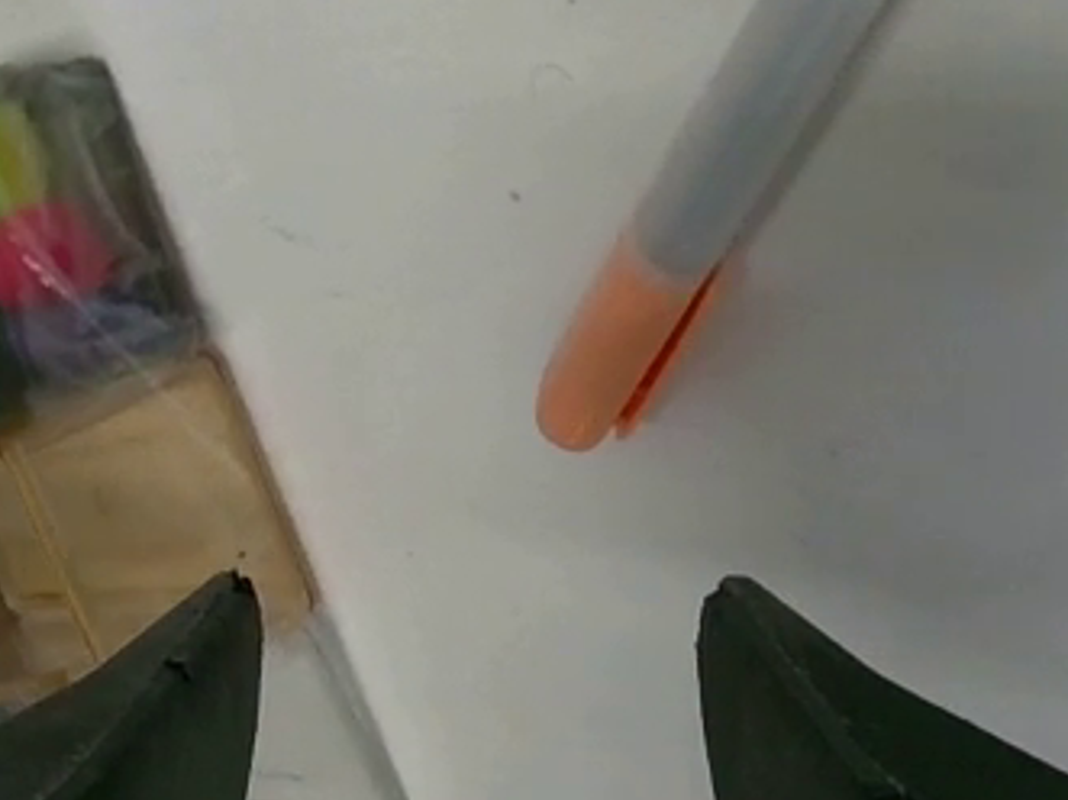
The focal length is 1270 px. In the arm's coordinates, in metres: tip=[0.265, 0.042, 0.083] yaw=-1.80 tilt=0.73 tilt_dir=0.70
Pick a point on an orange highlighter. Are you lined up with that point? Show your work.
Orange highlighter: pixel (740, 143)
Spot straight below the gripper: (811, 336)
Offset right in the image ≈ -0.011 m
Offset up in the image ≈ 0.035 m
Image right, in the arm's axes = (cos(yaw), sin(yaw)) = (cos(-1.80), sin(-1.80)) = (-0.227, -0.974)
Image up, in the arm's axes = (-sin(yaw), cos(yaw)) = (0.974, -0.227)
Move = offset right × image right + offset up × image up = -0.011 × (-0.227, -0.974) + 0.035 × (0.974, -0.227) = (0.037, 0.003) m
New position = tip + move = (0.265, 0.042) + (0.037, 0.003) = (0.302, 0.045) m
Distance to move = √(0.037² + 0.003²) = 0.037 m
Lined up (within 0.02 m)? 0.037 ≥ 0.02, so no
